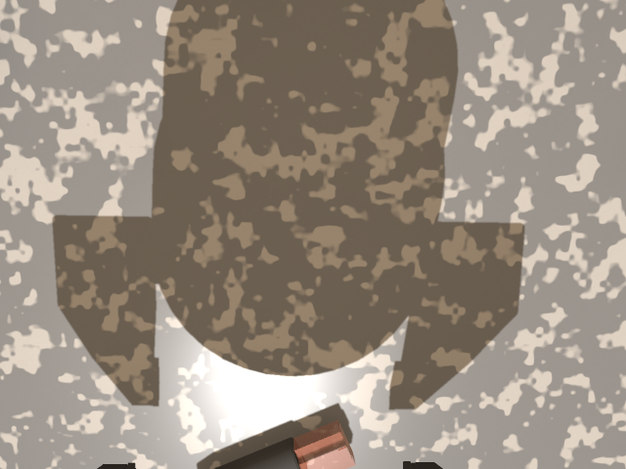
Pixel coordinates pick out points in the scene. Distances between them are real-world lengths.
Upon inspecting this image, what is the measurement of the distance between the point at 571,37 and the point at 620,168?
0.130 feet

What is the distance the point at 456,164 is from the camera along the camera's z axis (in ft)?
0.47

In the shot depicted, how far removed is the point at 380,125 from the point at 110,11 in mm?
81

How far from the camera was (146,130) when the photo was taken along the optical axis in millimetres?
135

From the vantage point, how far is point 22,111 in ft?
0.43

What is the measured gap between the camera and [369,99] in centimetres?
13.8

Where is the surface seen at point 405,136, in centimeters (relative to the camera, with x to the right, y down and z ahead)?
(2.6, -2.8, 14.0)

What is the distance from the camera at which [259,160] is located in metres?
0.14

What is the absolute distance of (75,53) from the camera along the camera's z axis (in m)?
0.13

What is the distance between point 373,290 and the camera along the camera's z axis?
146 millimetres

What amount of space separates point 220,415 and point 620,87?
0.493ft

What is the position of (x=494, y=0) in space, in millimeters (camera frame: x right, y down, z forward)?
(49, -64, 136)

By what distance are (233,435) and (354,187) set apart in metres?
0.09

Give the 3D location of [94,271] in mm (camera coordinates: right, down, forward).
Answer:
(-65, 11, 140)

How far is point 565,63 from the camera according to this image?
140 millimetres

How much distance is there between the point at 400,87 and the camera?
0.452 feet
